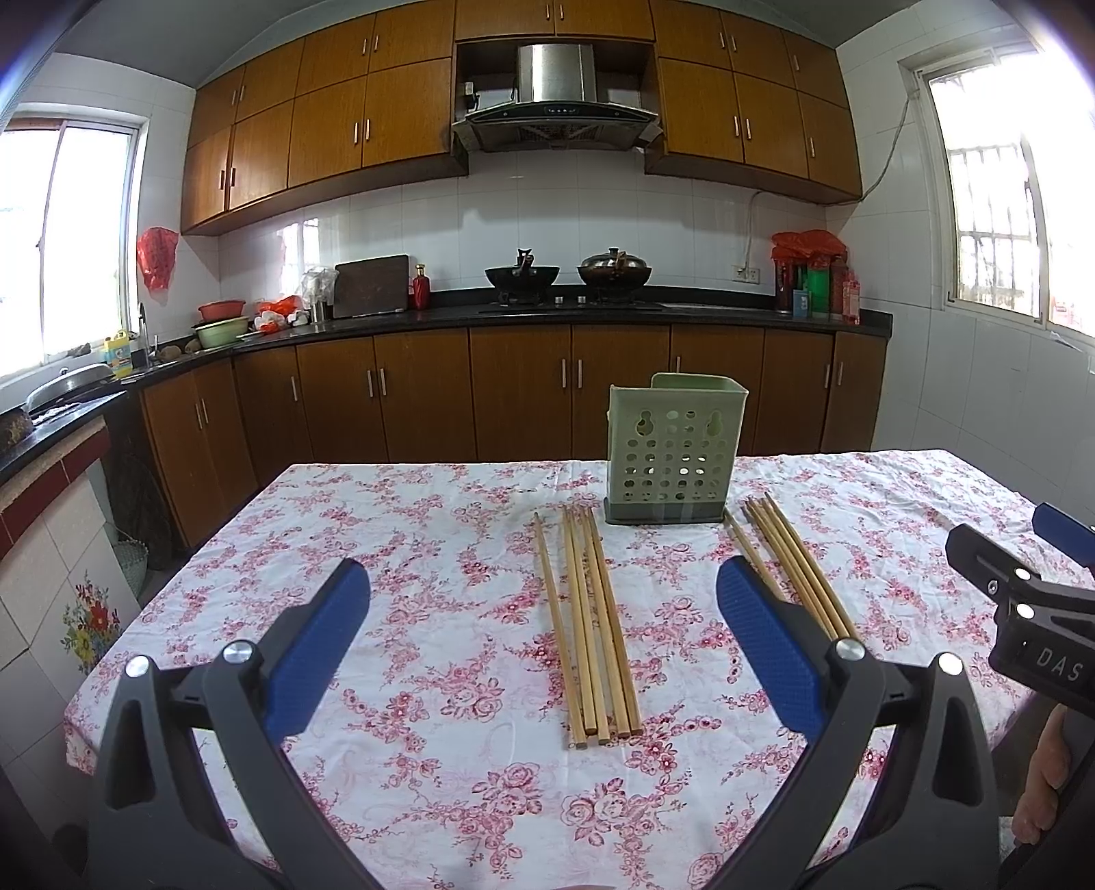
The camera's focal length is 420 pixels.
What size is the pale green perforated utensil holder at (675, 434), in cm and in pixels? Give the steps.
Actual span ≈ 15.7 cm
Edges: (673, 523), (679, 373)
Span in the image = √((679 - 673)² + (523 - 373)²) = 150 px
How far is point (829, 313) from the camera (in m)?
1.746
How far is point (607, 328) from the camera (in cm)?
150.7
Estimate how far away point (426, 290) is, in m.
1.906
